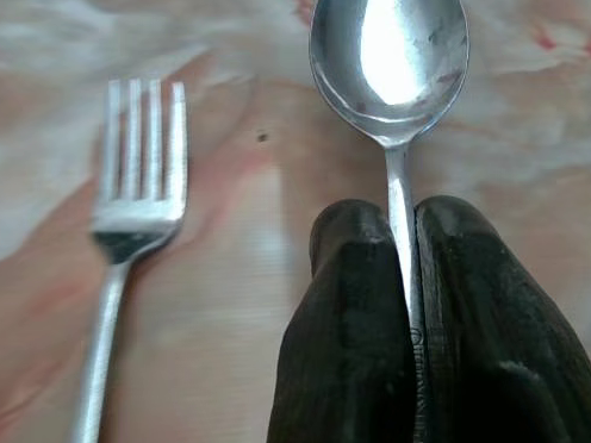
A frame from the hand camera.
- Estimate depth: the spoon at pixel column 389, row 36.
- 0.129 meters.
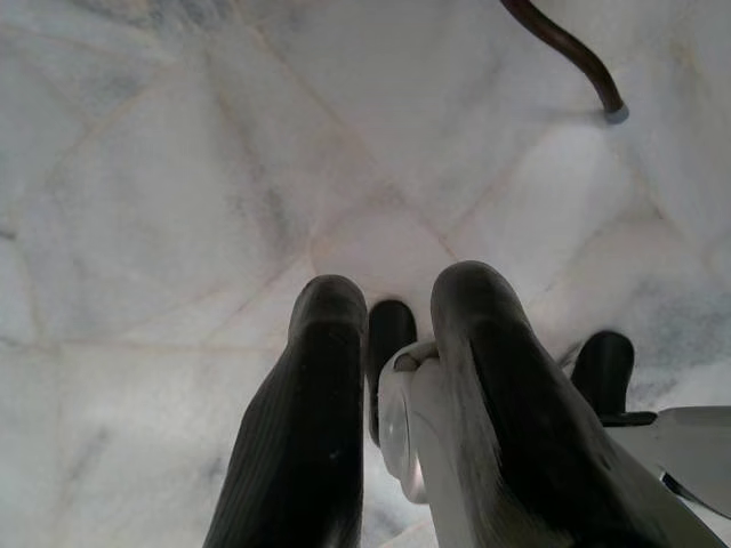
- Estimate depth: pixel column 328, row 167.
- 0.633 meters.
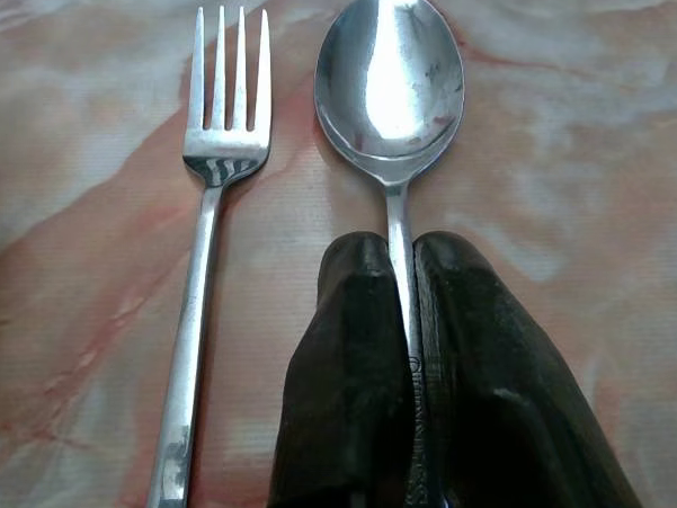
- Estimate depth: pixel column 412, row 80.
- 0.133 meters.
